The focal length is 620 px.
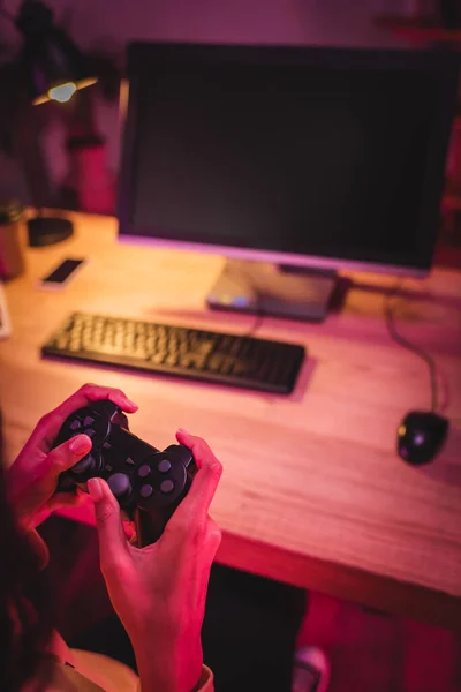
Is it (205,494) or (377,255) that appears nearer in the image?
(205,494)

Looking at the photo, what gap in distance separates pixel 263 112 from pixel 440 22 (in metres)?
1.44

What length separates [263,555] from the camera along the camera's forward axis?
2.48 feet

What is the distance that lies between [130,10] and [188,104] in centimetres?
126

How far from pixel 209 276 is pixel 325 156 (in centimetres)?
35

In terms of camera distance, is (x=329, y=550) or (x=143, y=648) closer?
(x=143, y=648)

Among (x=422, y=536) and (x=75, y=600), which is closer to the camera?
(x=422, y=536)

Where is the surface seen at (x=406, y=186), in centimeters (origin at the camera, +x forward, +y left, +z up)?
(100, -28, 26)

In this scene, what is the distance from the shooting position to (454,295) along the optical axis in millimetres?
1165

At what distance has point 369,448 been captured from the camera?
2.81 feet

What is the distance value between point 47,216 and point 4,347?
0.53 m

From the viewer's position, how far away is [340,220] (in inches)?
41.3

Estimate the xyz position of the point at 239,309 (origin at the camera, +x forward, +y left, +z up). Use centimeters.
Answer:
(114, -2, 7)

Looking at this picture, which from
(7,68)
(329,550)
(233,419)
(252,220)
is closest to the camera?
(329,550)

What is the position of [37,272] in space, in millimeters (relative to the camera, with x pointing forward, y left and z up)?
(1310, 408, 155)

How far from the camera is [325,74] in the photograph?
3.28 ft

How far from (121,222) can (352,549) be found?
0.72 meters

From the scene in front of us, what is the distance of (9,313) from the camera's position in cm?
118

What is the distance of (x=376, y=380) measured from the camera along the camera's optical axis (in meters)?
0.97

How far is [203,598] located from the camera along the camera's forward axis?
0.63 m

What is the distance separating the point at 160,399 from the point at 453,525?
1.47 ft

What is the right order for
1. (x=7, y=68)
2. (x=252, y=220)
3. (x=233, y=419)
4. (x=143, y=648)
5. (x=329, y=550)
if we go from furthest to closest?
(x=7, y=68), (x=252, y=220), (x=233, y=419), (x=329, y=550), (x=143, y=648)

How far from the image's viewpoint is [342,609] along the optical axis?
1.40 metres
